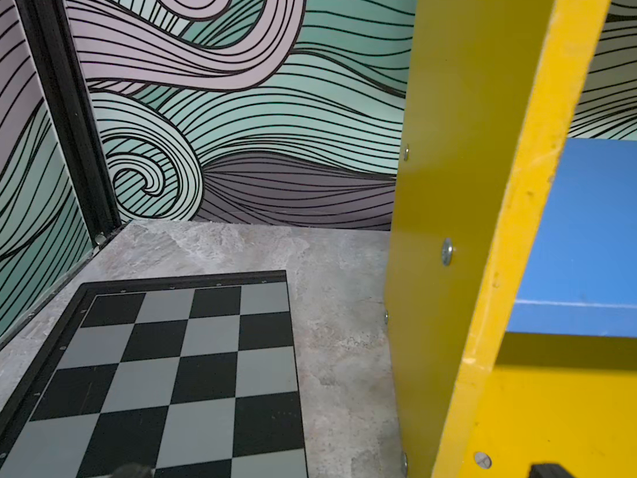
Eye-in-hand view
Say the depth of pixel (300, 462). 20.5 cm
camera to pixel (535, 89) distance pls 9.3 cm
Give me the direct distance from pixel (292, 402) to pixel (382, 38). 36.0 cm
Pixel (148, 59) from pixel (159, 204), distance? 16.1 cm
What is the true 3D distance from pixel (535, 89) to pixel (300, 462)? 19.5 cm
